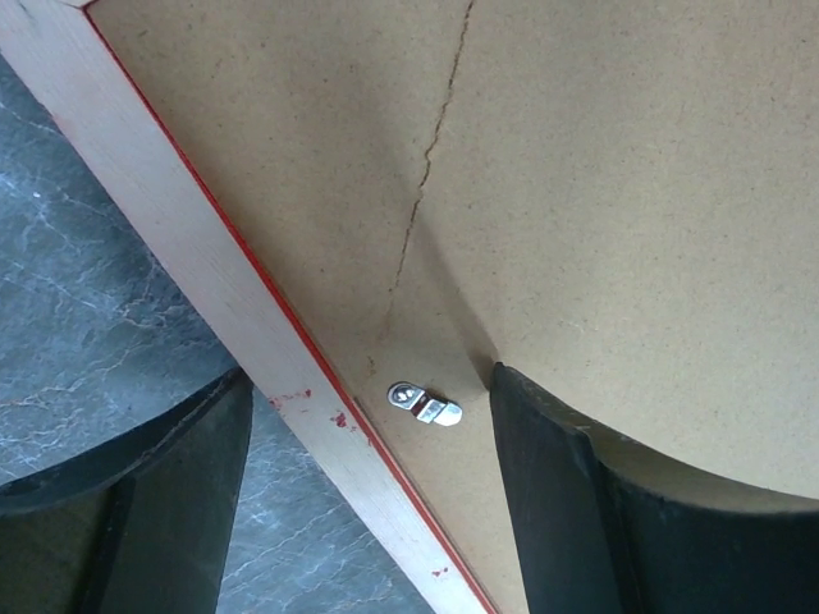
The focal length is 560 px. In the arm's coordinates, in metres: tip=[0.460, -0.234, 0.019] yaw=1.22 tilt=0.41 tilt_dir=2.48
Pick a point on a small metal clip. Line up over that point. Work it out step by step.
Small metal clip: pixel (424, 404)
Spot straight below the gripper: (371, 377)
Offset right in the picture ≈ 0.014 m
Offset up in the picture ≈ -0.008 m
Picture right, in the arm's axes = (cos(yaw), sin(yaw)) = (cos(1.22), sin(1.22)) = (0.344, 0.939)
Picture up, in the arm's axes = (-sin(yaw), cos(yaw)) = (-0.939, 0.344)
Move = offset right · picture right + offset up · picture up = 0.014 · (0.344, 0.939) + (-0.008) · (-0.939, 0.344) = (0.012, 0.010) m
Goal = tip + move = (0.460, -0.234) + (0.012, 0.010) = (0.472, -0.224) m
Length of the move = √(0.012² + 0.010²) = 0.016 m
Lined up already (within 0.02 m)? 0.016 < 0.02, so yes
